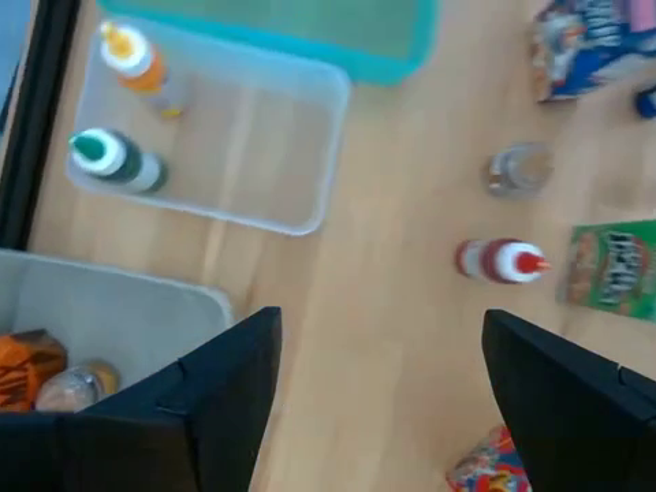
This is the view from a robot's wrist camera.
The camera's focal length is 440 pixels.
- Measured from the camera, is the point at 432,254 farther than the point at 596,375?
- yes
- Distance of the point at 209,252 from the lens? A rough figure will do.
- approx. 384 millimeters
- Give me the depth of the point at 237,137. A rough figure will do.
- approx. 385 millimeters
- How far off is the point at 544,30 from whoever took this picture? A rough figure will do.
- approx. 372 millimeters
